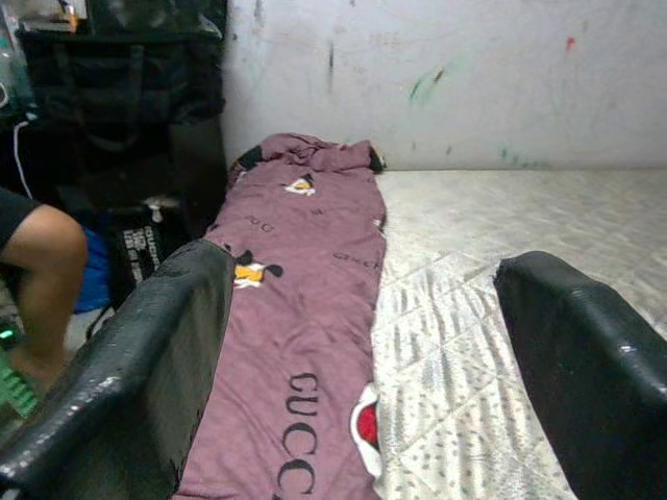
Prompt: Estimate how far from the lens the blanket at <302, 302> is. Give it in mm.
Response: ~729 mm.

Prompt: Along the optical axis, what's the offset from the spot at <576, 479> to the spot at <391, 242>? Give it in mm.
Response: ~905 mm.

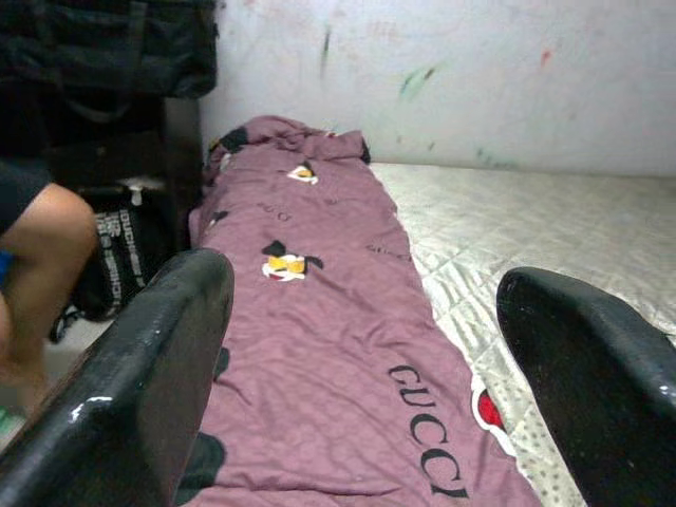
Prompt: Estimate how far from the lens the spot at <138, 157> is. Give it in mm.
Response: ~1070 mm.

Prompt: Along the optical axis, what's the offset from the blanket at <317, 316> to the spot at <115, 266>? Give it in mm.
Response: ~479 mm.

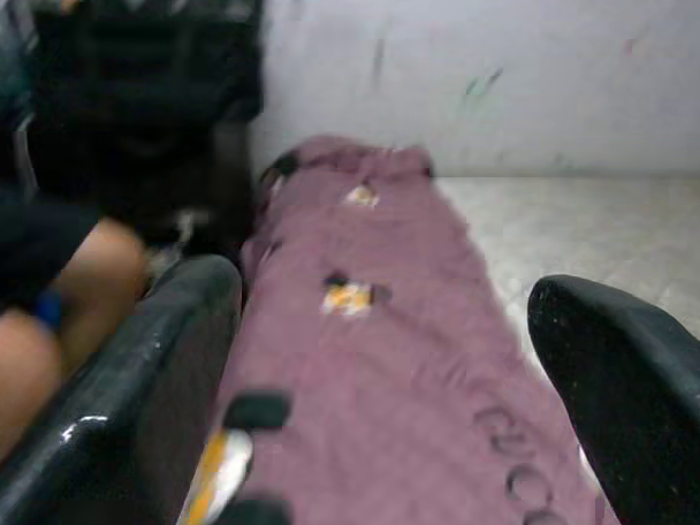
Prompt: Estimate how far from the lens the spot at <372, 189> is. Give it in mm.
Response: ~1219 mm.

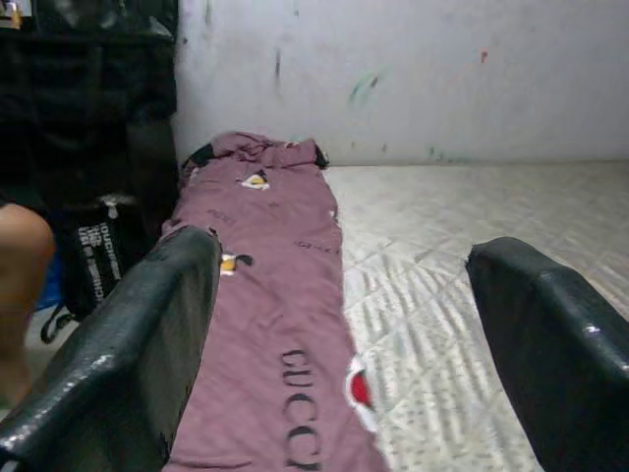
Prompt: Estimate how far from the lens the spot at <543, 448> is. Give it in mm.
Response: ~72 mm.

